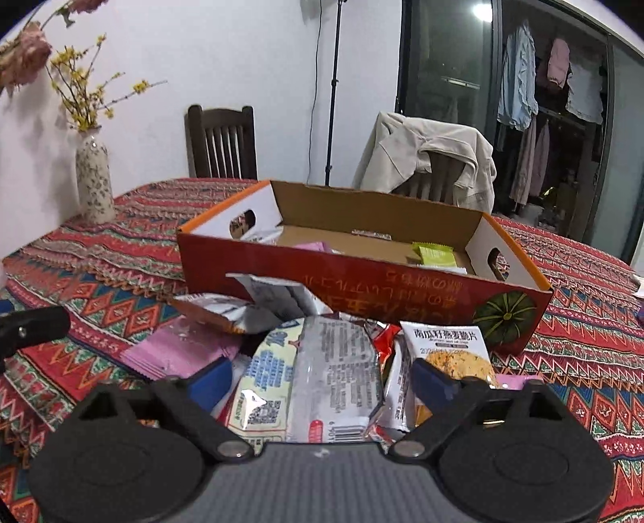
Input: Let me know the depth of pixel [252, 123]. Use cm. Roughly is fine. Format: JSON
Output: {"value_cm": 109}
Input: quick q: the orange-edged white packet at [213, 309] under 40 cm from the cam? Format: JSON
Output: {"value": true}
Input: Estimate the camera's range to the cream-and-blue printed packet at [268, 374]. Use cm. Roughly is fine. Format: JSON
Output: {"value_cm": 13}
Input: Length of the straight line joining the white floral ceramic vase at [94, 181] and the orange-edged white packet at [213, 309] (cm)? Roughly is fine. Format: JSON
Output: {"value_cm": 47}
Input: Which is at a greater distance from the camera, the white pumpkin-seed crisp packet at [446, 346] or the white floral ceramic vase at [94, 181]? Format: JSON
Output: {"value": "white floral ceramic vase"}
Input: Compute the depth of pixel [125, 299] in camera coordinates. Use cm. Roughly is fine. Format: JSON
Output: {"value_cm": 27}
